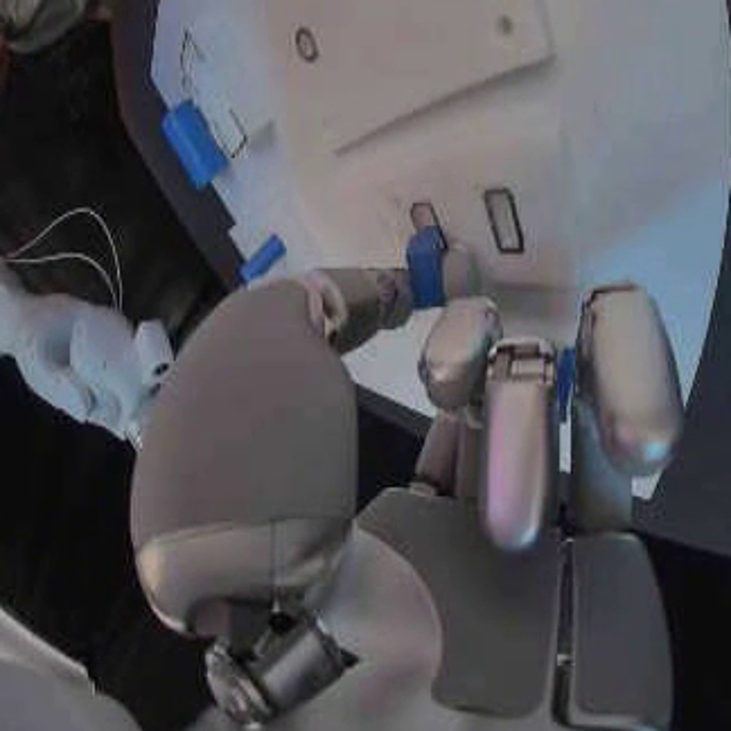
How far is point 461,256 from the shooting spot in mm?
118

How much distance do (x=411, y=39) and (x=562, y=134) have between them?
54mm

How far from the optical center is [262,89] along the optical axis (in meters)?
0.138

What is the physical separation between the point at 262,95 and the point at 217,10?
1.97 inches

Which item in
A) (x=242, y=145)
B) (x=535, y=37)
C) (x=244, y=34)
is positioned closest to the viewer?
(x=535, y=37)

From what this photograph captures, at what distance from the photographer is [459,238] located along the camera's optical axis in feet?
0.389

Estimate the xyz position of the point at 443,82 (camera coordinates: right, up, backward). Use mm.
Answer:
(23, 72, -78)

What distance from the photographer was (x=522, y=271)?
0.108 m

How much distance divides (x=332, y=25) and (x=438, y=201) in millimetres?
71

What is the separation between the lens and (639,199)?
0.211 ft

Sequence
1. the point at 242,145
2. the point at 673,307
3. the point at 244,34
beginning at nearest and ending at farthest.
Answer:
the point at 673,307 → the point at 244,34 → the point at 242,145

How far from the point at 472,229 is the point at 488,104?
4.0 cm

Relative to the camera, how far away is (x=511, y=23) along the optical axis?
0.053 meters

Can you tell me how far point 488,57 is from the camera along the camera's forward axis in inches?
2.51

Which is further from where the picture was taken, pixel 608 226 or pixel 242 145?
pixel 242 145

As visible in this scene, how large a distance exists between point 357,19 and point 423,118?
39mm

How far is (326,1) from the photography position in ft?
0.258

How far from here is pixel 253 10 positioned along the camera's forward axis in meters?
0.099

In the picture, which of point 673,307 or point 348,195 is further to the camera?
point 348,195

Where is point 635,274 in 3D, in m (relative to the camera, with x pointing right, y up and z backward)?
(0.097, 0.024, -0.081)

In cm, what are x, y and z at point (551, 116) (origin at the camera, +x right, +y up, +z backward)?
(5.6, 6.0, -6.8)

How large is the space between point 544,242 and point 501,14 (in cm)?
6.3

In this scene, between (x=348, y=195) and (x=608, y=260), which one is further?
(x=348, y=195)
